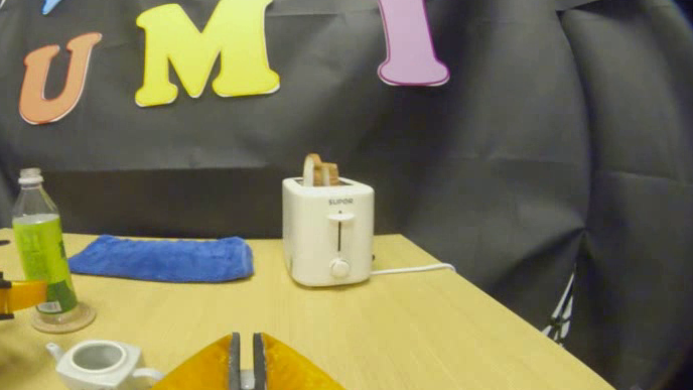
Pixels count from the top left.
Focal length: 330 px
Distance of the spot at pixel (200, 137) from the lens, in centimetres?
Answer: About 63.6 centimetres.
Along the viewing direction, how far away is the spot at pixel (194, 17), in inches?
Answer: 24.1 inches, roughly.
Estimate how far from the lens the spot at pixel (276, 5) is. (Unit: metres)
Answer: Somewhere near 0.621 metres.
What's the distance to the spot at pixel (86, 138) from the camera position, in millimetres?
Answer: Maybe 599 millimetres.
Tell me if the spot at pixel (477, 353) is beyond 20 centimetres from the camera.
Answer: yes
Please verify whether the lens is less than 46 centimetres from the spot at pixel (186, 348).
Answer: yes
